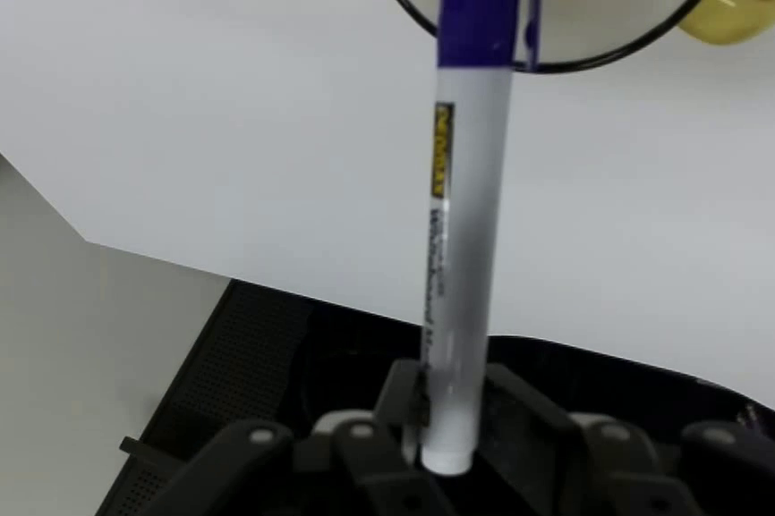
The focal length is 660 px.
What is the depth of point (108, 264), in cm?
125.3
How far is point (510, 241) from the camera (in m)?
0.435
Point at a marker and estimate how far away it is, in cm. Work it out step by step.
Pixel: (468, 214)
Opposite edges: (429, 233), (495, 239)
Size in pixels = sqrt((495 - 429)^2 + (239 - 233)^2) = 66 px
Real size ≈ 1.4 cm
Distance from the camera = focal length * real size / size in pixels = 660 * 1.4 / 66 = 14.0 cm
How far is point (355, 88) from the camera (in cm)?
36.9
